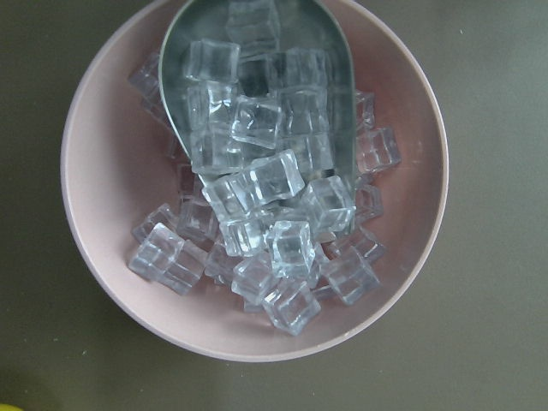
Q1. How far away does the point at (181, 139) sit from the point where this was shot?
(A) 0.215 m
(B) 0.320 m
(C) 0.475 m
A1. A

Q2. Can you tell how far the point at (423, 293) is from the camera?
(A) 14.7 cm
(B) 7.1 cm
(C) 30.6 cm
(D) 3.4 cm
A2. C

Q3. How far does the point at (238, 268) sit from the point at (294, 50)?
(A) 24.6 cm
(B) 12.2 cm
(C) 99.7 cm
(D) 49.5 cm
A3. B

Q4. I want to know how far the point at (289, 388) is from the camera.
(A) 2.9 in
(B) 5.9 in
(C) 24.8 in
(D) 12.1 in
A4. D

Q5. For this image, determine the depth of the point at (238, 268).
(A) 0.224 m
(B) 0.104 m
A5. A

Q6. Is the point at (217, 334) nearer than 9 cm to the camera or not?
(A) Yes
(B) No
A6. B

